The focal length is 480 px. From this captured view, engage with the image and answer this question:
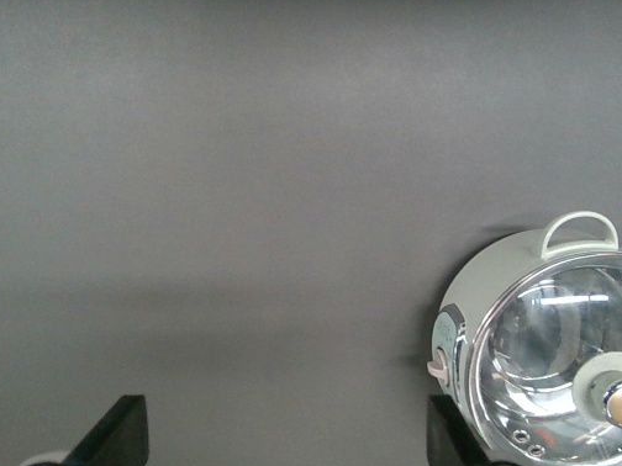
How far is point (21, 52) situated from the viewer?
1.752 feet

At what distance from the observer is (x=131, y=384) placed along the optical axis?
597mm

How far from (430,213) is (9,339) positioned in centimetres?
54.1

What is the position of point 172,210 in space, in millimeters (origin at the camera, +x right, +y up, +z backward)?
(-163, 27, -560)

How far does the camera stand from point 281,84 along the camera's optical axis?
0.535 m

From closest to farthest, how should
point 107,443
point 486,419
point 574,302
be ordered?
point 107,443 → point 486,419 → point 574,302

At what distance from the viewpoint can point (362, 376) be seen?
591mm

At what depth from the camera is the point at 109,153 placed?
1.804 ft

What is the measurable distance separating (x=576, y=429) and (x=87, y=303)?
1.877ft

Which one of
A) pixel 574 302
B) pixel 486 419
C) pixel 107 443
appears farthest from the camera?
pixel 574 302

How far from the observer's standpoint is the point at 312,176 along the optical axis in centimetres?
55.1

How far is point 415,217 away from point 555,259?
0.166 m

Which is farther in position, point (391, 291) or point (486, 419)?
point (391, 291)

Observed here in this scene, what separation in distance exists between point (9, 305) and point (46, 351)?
0.073m

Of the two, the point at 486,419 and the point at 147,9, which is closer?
the point at 486,419

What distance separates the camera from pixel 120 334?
58.7 cm

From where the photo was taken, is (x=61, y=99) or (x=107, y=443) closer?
(x=107, y=443)

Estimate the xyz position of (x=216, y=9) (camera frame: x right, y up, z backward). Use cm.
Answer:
(-10.3, 24.4, -52.3)

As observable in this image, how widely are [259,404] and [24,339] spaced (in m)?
0.307

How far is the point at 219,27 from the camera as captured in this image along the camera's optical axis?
52.6cm

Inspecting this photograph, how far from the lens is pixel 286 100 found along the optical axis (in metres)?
0.537

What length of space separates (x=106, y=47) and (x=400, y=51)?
32.5 centimetres

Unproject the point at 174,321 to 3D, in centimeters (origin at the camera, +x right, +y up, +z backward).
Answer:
(-16.7, -10.8, -58.3)
